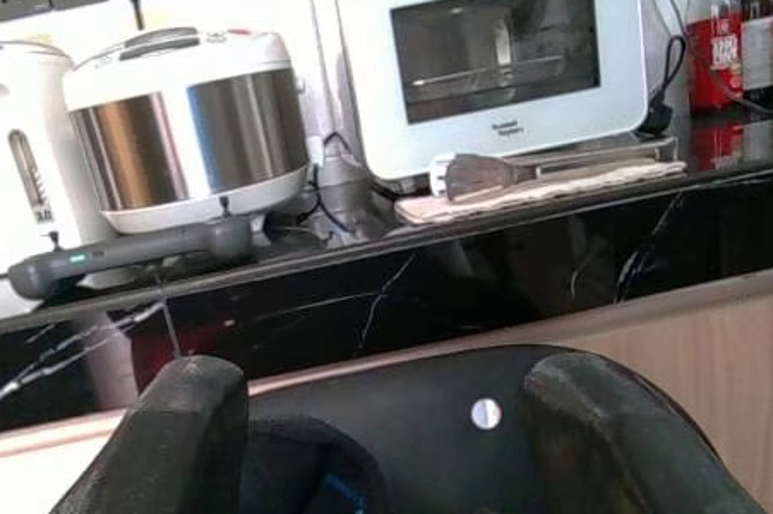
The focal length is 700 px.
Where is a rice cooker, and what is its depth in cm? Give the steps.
Pixel: (189, 127)
Opposite edges: (82, 142), (300, 104)
Apparent size = √((300 − 82)² + (142 − 104)²) = 221 px
True size ≈ 21.8 cm
Distance = focal length × true size ÷ apparent size = 700 × 21.8 ÷ 221 = 69.0 cm
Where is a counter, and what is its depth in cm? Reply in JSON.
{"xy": [357, 290], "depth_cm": 52.6}
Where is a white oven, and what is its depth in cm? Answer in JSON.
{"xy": [494, 43], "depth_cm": 69.3}
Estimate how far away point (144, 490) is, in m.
0.066
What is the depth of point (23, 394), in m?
0.549
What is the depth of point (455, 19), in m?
0.687
